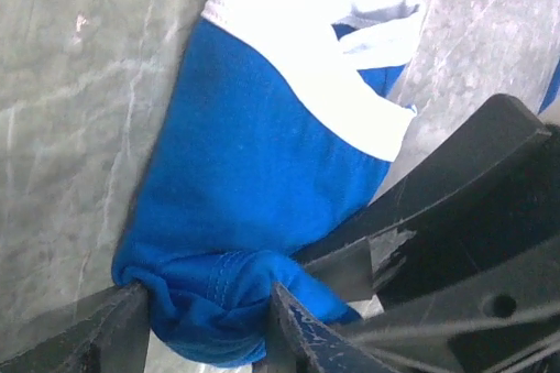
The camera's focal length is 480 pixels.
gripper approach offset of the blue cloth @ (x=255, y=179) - 28 millimeters.
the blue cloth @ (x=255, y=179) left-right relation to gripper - Right.
